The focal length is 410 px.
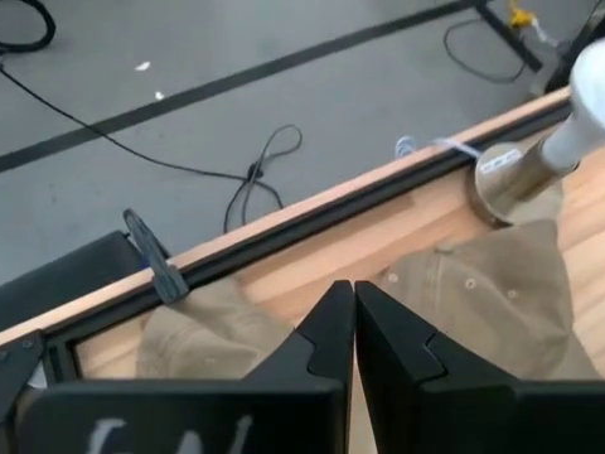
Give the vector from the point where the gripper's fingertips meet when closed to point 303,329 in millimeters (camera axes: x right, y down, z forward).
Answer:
(-14, -1, -33)

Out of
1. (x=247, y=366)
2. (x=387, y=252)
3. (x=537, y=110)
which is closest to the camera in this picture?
(x=247, y=366)

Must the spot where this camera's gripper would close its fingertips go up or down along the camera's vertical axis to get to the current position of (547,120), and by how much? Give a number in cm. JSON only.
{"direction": "up", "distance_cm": 14.5}

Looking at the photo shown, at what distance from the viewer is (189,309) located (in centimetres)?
36.0

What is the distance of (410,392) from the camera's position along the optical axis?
6.3cm

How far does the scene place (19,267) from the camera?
132.3 cm

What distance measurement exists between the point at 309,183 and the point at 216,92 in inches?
21.70

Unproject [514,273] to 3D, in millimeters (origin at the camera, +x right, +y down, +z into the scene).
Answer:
(191, 41, 357)

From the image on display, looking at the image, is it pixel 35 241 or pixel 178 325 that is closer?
pixel 178 325

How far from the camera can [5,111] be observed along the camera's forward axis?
1584 millimetres

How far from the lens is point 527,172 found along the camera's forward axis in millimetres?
382

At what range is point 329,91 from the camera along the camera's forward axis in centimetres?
162.5

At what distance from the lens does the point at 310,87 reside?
5.364 ft

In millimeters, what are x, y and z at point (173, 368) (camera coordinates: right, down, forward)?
(-104, 114, 331)

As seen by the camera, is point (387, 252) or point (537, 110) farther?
point (537, 110)

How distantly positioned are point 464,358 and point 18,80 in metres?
2.04

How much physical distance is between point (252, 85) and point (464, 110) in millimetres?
846

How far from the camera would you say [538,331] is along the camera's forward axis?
30.5 centimetres

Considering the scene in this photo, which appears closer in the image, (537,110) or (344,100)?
(537,110)

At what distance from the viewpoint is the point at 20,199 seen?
1.43m

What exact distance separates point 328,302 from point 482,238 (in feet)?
1.13

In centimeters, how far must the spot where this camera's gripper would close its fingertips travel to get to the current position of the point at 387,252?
30.7

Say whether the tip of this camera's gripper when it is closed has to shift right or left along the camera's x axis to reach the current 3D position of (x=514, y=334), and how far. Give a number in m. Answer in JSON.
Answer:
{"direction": "right", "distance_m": 0.150}

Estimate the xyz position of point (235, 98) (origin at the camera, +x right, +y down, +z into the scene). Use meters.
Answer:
(-0.261, -0.499, 1.609)

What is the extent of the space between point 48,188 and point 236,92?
75.8 centimetres

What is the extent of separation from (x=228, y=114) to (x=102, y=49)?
2.099ft

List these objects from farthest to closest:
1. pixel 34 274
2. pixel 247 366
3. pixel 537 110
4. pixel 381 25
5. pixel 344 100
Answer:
1. pixel 381 25
2. pixel 344 100
3. pixel 34 274
4. pixel 537 110
5. pixel 247 366
